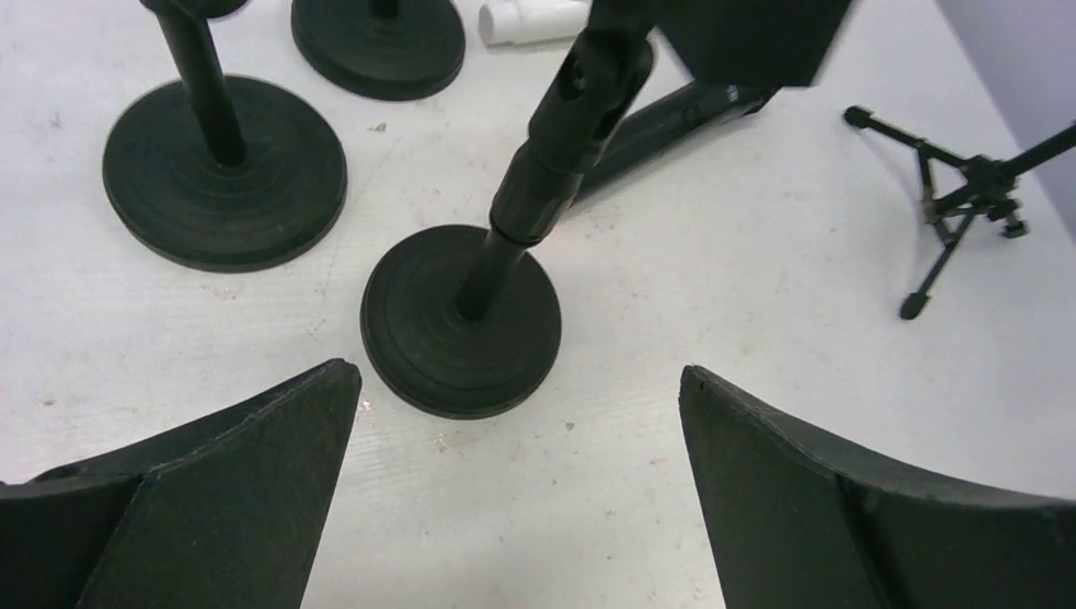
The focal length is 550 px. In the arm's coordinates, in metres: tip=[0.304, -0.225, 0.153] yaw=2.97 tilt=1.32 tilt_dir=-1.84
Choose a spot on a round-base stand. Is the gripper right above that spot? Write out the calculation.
Round-base stand: pixel (461, 367)
Where the gripper would land: (430, 456)
Error right in the image ≈ 0.010 m
Error up in the image ≈ 0.043 m
Image right, in the arm's axes = (cos(yaw), sin(yaw)) = (cos(2.97), sin(2.97)) = (-0.985, 0.171)
Image up, in the arm's axes = (-sin(yaw), cos(yaw)) = (-0.171, -0.985)
Move = error right × image right + error up × image up = 0.010 × (-0.985, 0.171) + 0.043 × (-0.171, -0.985) = (-0.017, -0.041) m
Target = tip + move = (0.304, -0.225) + (-0.017, -0.041) = (0.287, -0.266) m
Distance to move = √((-0.017)² + (-0.041)²) = 0.044 m
Lined up (within 0.02 m)? 0.044 ≥ 0.02, so no
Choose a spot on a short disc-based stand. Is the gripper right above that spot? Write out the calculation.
Short disc-based stand: pixel (226, 165)
Where the gripper would land: (430, 456)
Error right in the image ≈ -0.118 m
Error up in the image ≈ 0.133 m
Image right, in the arm's axes = (cos(yaw), sin(yaw)) = (cos(2.97), sin(2.97)) = (-0.985, 0.171)
Image up, in the arm's axes = (-sin(yaw), cos(yaw)) = (-0.171, -0.985)
Move = error right × image right + error up × image up = -0.118 × (-0.985, 0.171) + 0.133 × (-0.171, -0.985) = (0.093, -0.151) m
Target = tip + move = (0.304, -0.225) + (0.093, -0.151) = (0.397, -0.376) m
Distance to move = √(0.093² + (-0.151)²) = 0.177 m
Lined up (within 0.02 m)? 0.177 ≥ 0.02, so no
